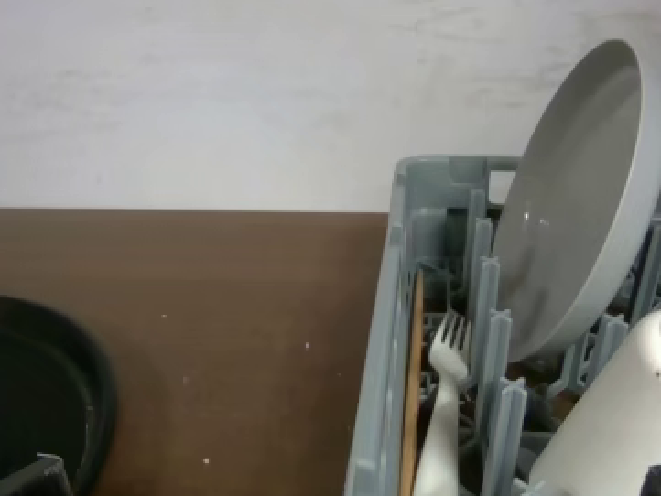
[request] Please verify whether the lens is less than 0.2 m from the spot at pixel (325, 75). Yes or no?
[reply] No
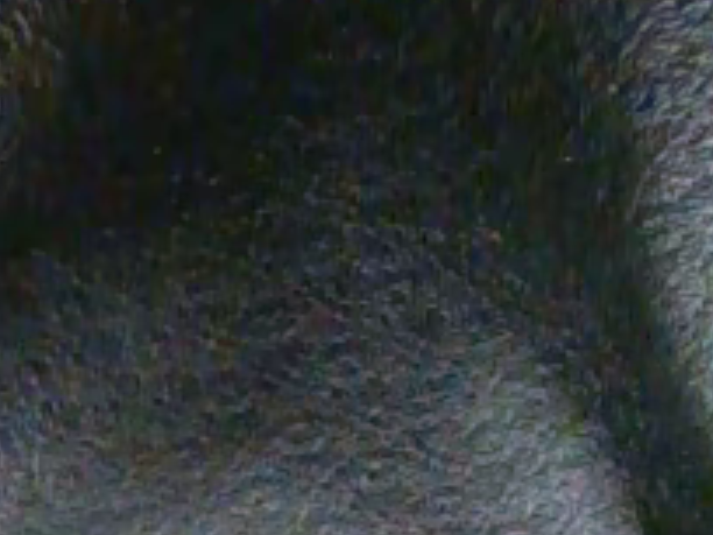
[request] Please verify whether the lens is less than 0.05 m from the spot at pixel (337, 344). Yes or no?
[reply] No
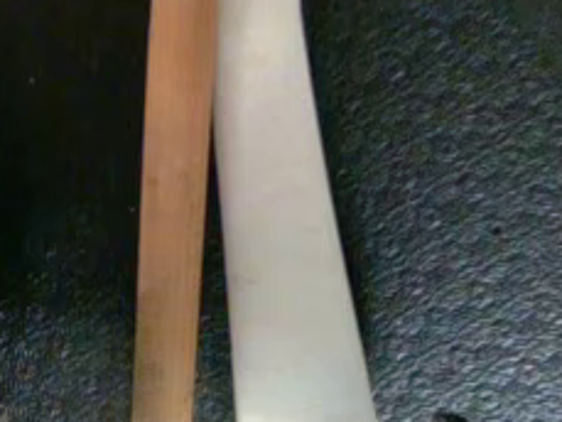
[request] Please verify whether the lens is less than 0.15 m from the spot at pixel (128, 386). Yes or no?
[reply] Yes
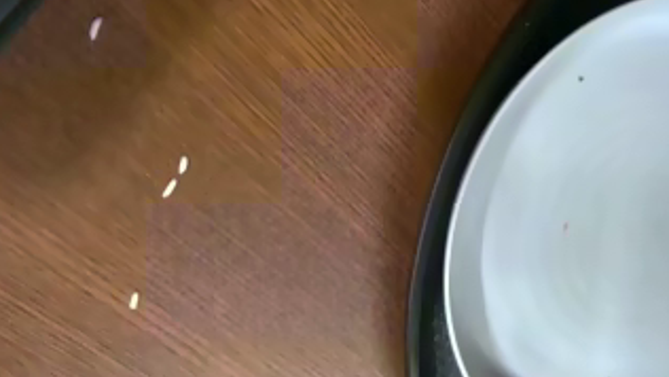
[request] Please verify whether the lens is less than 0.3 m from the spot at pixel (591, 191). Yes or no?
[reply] Yes
